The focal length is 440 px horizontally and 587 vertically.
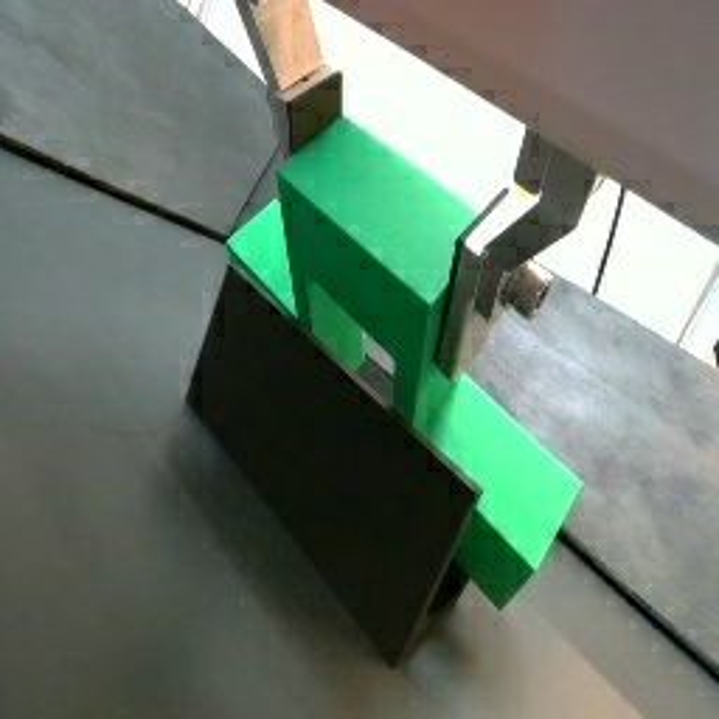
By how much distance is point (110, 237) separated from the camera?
12.14 inches

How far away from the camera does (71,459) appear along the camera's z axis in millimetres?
127

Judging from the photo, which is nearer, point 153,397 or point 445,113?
point 153,397

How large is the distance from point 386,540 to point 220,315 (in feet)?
0.317

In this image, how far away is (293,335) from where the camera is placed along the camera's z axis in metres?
0.160

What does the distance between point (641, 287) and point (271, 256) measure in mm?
408

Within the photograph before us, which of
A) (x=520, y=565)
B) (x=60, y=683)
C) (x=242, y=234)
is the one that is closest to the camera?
(x=60, y=683)

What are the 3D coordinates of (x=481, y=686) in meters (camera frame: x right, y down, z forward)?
(0.044, 0.082, 0.146)

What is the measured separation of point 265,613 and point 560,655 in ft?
0.460

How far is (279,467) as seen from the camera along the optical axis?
0.161 metres

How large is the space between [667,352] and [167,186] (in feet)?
1.610

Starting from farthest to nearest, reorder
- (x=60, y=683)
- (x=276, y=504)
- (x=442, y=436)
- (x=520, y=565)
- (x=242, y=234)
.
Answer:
(x=242, y=234)
(x=442, y=436)
(x=520, y=565)
(x=276, y=504)
(x=60, y=683)

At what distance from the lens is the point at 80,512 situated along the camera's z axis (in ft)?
0.376

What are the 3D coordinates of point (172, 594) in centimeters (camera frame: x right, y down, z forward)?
(-4.5, 4.4, 11.0)

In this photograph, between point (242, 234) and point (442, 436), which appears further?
point (242, 234)

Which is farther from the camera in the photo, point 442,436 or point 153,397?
point 442,436

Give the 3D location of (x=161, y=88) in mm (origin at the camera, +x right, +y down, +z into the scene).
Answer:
(-198, -215, 455)

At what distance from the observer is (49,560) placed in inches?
3.92

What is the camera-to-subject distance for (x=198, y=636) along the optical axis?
0.345 ft

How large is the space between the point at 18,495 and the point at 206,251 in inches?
13.86

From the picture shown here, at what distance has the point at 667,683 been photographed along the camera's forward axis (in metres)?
0.226

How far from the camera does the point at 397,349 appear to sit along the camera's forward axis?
17.6cm

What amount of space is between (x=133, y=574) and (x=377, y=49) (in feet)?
2.210
